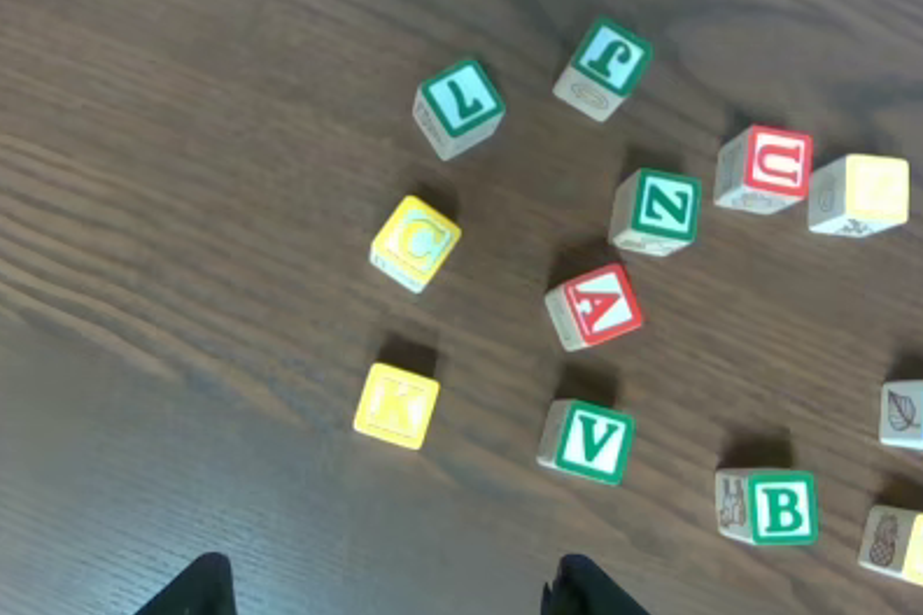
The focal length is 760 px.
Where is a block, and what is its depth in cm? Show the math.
Pixel: (595, 85)
Edges: (577, 54), (632, 88)
Apparent size = √((632 − 577)² + (88 − 54)²) = 65 px
True size ≈ 3.0 cm
Depth = focal length × true size / apparent size = 760 × 3.0 / 65 = 35.1 cm
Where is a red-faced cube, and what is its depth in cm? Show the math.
Pixel: (595, 310)
Edges: (553, 325), (633, 292)
Apparent size = √((633 − 553)² + (325 − 292)²) = 87 px
True size ≈ 3.8 cm
Depth = focal length × true size / apparent size = 760 × 3.8 / 87 = 33.2 cm
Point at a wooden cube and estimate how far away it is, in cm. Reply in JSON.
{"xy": [921, 548], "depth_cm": 32.7}
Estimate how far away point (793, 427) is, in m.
0.360
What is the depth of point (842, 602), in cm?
35.3
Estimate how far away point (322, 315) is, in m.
0.354
